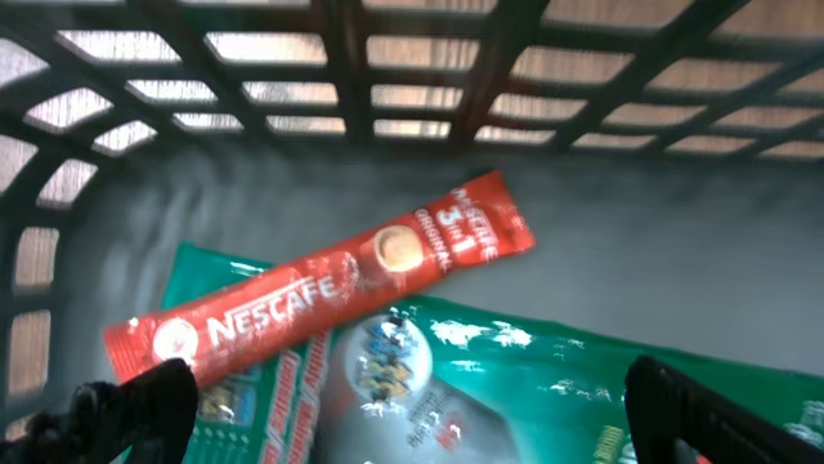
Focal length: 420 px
- State the distance between the gripper fingertips and the green packet. Use centimeters. Tell me briefly.
- Straight-line range from the fingertips to the green packet: 7.9cm.
- State the distance between the gripper fingertips and the red sachet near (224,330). Use centimeters. Tell me briefly.
- Straight-line range from the fingertips to the red sachet: 8.6cm.
